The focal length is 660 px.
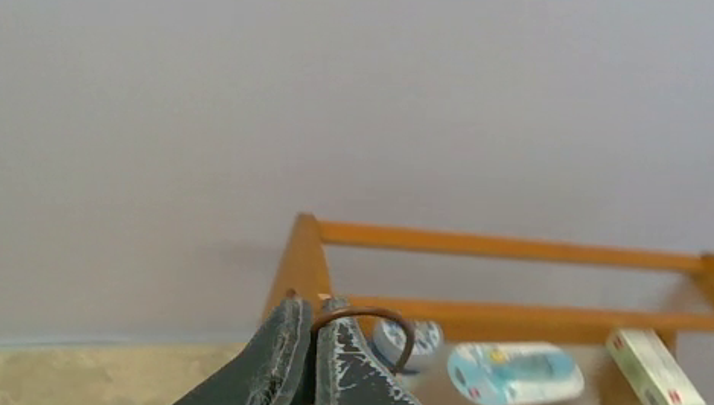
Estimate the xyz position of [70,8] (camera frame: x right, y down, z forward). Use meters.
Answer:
(-0.221, -0.150, 0.500)

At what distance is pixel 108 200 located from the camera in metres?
0.63

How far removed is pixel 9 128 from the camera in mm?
554

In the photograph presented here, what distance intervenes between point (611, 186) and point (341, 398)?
31.83 inches

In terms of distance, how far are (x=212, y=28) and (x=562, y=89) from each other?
0.37 metres

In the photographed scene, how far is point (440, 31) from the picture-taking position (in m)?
0.60

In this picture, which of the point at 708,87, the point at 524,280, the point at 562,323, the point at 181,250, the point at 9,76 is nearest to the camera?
the point at 9,76

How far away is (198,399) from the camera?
0.284ft

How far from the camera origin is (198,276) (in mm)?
736

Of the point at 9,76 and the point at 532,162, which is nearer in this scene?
the point at 9,76

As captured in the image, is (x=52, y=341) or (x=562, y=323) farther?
(x=52, y=341)

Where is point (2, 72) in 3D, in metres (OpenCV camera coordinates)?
(-0.285, -0.105, 0.520)

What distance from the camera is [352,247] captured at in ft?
1.93

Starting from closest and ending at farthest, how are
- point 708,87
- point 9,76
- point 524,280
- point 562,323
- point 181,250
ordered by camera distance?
point 9,76 < point 562,323 < point 524,280 < point 181,250 < point 708,87

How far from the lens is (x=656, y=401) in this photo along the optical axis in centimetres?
71.6

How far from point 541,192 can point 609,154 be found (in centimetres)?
9.2

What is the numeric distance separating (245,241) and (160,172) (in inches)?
5.26

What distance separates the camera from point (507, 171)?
2.475 feet

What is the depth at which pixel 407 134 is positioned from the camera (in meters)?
0.68

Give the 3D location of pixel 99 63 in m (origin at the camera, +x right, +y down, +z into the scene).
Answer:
(-0.212, -0.115, 0.536)

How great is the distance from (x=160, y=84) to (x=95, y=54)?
0.06 meters

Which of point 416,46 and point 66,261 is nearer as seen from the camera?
point 416,46

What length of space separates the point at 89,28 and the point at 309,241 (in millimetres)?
245
